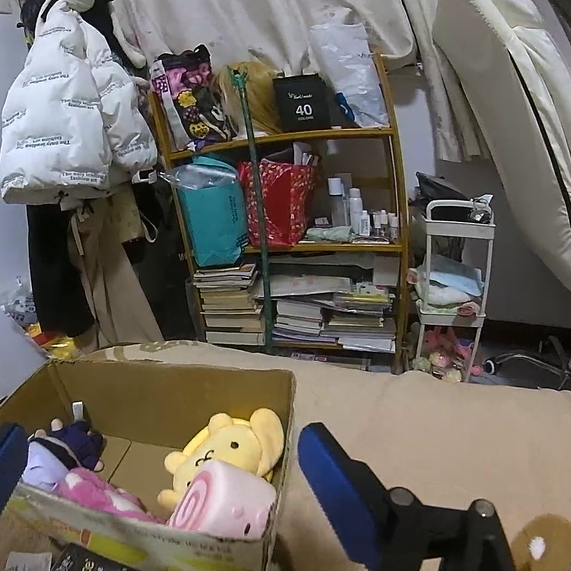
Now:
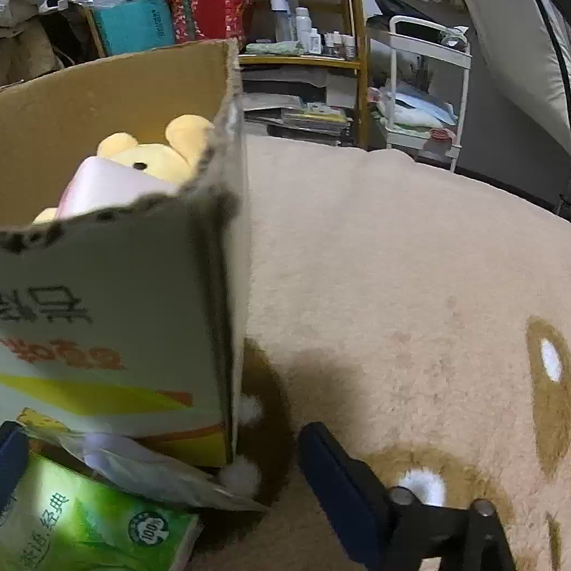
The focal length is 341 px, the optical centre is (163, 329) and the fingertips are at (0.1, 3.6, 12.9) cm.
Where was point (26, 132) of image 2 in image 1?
[159, 392]
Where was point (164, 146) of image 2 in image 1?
[249, 430]
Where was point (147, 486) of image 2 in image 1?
out of view
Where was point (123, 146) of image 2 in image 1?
[224, 423]
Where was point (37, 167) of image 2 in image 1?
[163, 413]
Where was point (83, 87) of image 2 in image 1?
[203, 378]
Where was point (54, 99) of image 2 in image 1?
[183, 380]
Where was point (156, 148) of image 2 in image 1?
[243, 430]
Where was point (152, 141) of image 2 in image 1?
[241, 420]
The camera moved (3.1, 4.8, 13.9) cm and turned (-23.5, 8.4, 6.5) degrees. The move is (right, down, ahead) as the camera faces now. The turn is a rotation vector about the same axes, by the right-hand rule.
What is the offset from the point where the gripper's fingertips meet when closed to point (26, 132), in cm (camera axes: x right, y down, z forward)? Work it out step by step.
In image 1: (159, 392)
Lens distortion: too large to triangulate
Depth ≈ 16.3 cm
Right of the camera ≈ -8.0 cm
Down from the camera ≈ -11.5 cm
From the fingertips = (right, down, depth) − fingertips = (-8.0, -11.5, 16.3) − (0.1, 3.6, 12.9) = (-8.1, -15.1, 3.4) cm
Between the fingers? no
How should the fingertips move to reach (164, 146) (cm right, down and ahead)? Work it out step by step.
In image 1: (249, 430)
Lens distortion: too large to triangulate
Depth ≈ 14.0 cm
Right of the camera ≈ 0.1 cm
Down from the camera ≈ -8.4 cm
From the fingertips = (right, down, depth) − fingertips = (0.1, -8.4, 14.0) − (0.1, 3.6, 12.9) = (0.0, -12.0, 1.1) cm
Between the fingers? no
